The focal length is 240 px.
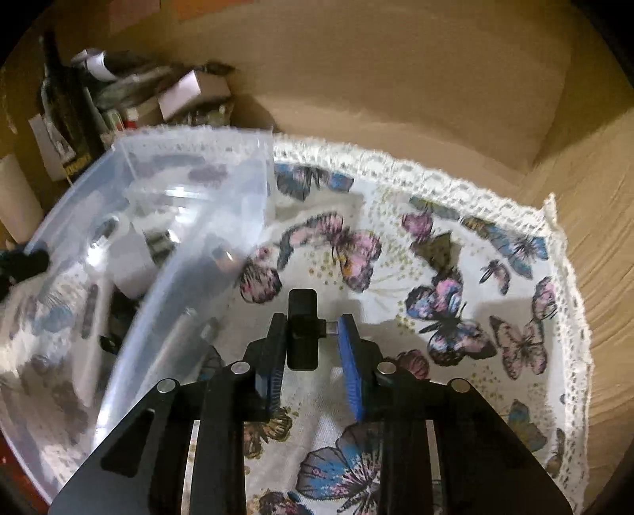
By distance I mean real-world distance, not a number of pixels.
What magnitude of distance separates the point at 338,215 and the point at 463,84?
224mm

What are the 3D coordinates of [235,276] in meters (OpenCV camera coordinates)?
(-0.053, 0.009, 0.167)

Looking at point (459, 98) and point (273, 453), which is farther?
point (459, 98)

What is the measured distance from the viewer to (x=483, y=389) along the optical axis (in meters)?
0.119

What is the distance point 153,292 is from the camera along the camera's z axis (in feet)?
0.255

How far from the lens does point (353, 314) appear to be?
0.155 m

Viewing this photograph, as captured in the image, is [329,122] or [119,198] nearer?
[119,198]

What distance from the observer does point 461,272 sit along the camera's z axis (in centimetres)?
17.5

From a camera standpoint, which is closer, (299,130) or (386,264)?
(386,264)

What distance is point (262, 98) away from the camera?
0.273 meters

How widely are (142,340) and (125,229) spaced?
0.415 feet

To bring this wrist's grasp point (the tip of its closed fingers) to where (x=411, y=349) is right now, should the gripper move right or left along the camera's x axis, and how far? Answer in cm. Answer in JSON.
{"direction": "right", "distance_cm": 6.3}

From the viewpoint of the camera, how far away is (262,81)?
0.252 metres

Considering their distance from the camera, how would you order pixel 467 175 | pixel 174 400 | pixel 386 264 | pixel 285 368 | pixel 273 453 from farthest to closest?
1. pixel 467 175
2. pixel 386 264
3. pixel 285 368
4. pixel 273 453
5. pixel 174 400

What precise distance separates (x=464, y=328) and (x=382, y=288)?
0.070 metres

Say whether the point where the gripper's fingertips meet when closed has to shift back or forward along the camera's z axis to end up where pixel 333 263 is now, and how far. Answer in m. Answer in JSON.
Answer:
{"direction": "forward", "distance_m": 0.047}

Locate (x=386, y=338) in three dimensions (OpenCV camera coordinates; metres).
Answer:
(0.048, 0.048, 0.146)

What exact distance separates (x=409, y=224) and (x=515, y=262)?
0.401 feet

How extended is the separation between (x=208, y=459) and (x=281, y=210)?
18.9cm

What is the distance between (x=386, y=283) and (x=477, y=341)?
0.083 metres

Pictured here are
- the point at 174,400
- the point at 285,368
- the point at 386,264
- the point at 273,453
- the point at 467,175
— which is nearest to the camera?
the point at 174,400

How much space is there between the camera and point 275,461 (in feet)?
0.325

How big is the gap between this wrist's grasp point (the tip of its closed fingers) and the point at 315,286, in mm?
42

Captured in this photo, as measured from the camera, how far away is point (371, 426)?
0.369 feet

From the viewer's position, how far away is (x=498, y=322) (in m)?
0.147

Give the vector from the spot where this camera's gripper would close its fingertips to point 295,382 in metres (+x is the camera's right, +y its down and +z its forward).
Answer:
(-0.010, 0.031, -0.001)

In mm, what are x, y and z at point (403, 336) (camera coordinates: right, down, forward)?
(60, 47, 146)
